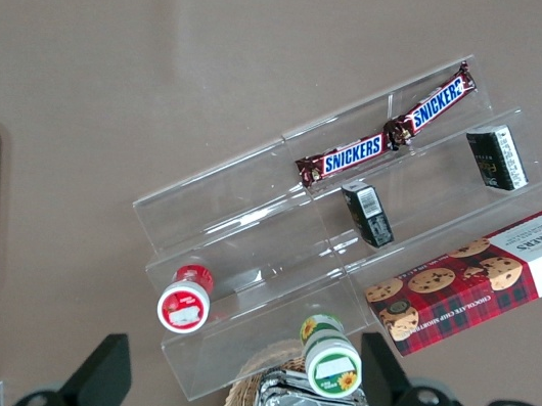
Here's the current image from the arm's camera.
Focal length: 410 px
Prompt: How far away from the viewer does the surface at (x=352, y=405) sit? (in inches) Answer in JSON.
Response: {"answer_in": 21.1}

Prompt: Along the viewing direction, how far away is the surface at (x=256, y=90)? (in inches) Answer in JSON.
Response: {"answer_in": 22.1}

Prompt: Please tell me the depth of the surface at (x=276, y=298) as seen from the camera. (in inches) Answer in JSON.
Response: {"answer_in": 19.1}

